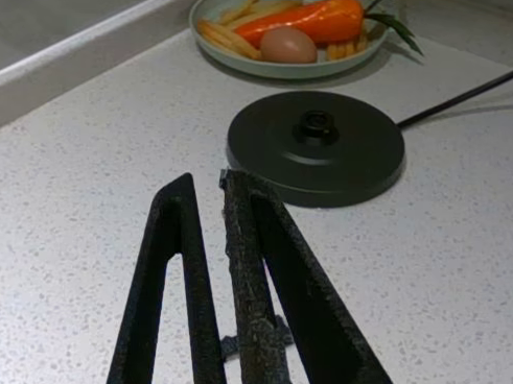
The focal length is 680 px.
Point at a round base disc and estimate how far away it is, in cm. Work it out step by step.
Location: (315, 146)
Edge pixels: (226, 149), (405, 149)
Span in pixels = 405 − 226 = 179 px
Physical span ≈ 14.0 cm
Depth = focal length × physical span / span in pixels = 680 × 14.0 / 179 = 53.2 cm
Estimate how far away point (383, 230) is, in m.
0.479
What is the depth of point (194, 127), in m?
0.585
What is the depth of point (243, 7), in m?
0.721
